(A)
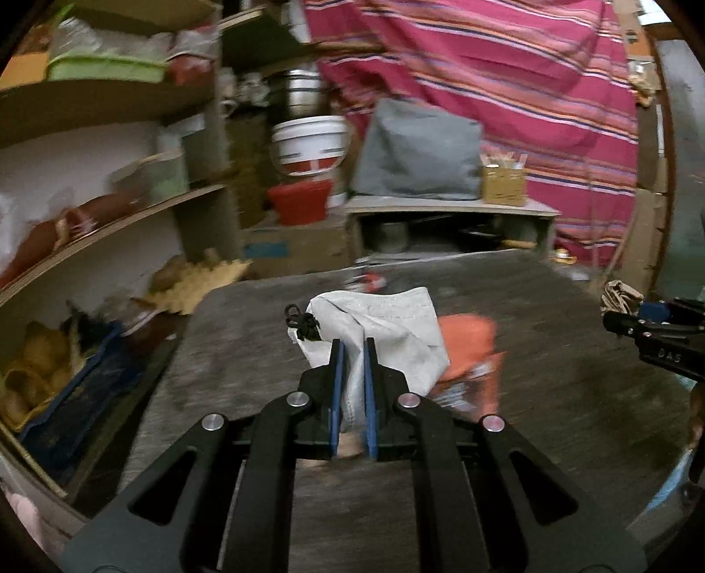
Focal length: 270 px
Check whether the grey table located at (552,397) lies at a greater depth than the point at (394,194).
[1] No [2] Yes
[1]
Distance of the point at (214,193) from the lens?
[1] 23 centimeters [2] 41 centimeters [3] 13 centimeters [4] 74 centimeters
[4]
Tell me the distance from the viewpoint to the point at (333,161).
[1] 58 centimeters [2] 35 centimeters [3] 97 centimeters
[3]
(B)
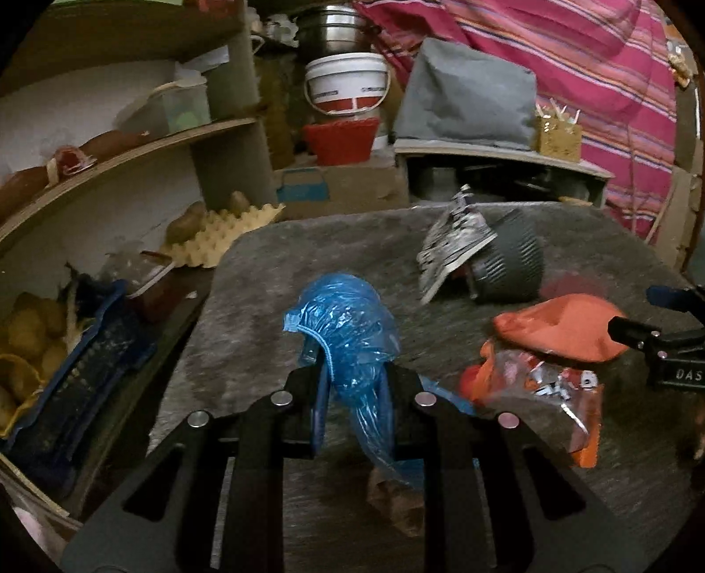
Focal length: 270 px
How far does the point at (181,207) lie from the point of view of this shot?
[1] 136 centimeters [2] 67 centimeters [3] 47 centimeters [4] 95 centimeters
[2]
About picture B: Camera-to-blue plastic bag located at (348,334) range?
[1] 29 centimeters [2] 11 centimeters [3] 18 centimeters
[2]
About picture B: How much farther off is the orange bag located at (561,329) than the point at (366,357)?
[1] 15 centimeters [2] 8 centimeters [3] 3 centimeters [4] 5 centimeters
[4]
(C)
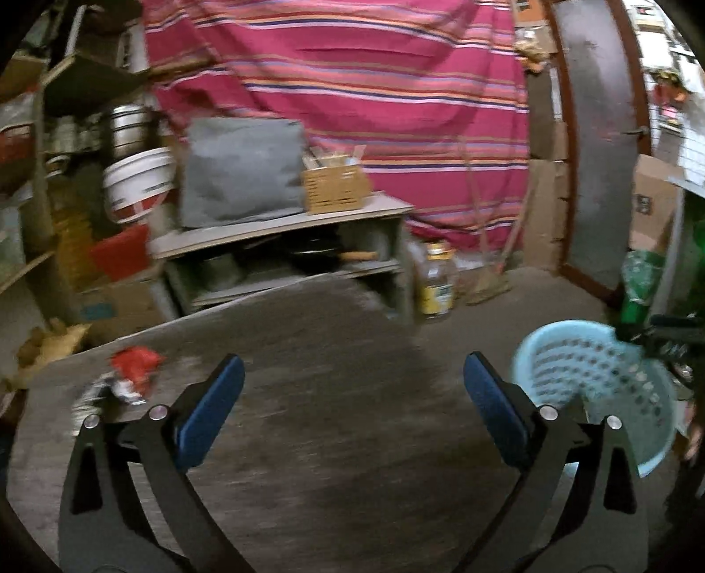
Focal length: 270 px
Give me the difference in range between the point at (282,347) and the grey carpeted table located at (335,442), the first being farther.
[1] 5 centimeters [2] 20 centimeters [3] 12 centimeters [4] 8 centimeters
[3]
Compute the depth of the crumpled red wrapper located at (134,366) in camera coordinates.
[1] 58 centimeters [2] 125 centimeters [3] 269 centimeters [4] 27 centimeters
[4]
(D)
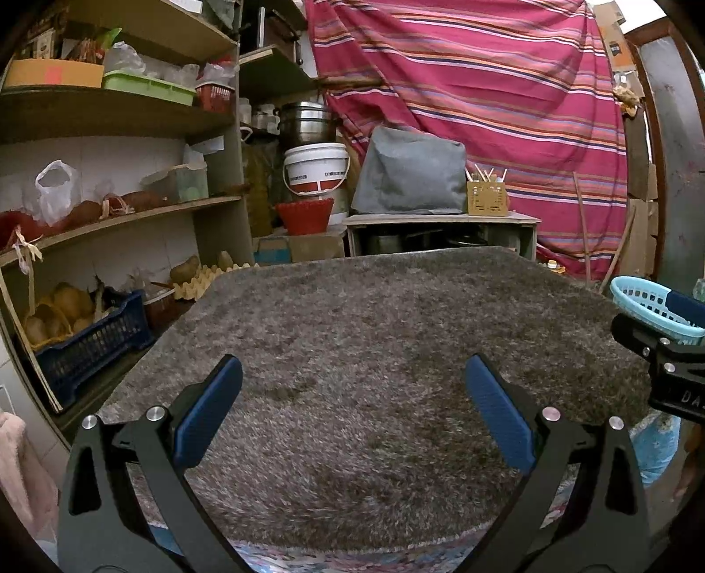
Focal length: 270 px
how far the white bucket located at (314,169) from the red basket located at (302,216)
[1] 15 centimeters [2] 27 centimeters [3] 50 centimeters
[2]
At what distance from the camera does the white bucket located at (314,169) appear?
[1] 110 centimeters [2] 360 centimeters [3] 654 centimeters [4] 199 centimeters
[1]
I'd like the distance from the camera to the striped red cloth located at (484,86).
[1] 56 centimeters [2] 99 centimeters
[2]
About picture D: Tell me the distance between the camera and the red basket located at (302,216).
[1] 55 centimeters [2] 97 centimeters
[2]
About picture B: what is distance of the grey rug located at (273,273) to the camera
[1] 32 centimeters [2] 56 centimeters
[1]
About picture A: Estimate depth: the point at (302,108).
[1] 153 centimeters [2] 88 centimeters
[2]
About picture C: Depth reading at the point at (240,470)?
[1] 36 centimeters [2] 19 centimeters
[2]
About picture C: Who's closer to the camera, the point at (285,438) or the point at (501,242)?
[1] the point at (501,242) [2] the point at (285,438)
[2]
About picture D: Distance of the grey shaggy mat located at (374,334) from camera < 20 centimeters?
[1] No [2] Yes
[1]
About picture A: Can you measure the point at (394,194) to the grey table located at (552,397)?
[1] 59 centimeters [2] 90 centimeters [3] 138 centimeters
[2]
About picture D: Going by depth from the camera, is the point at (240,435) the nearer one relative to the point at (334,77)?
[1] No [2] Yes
[2]
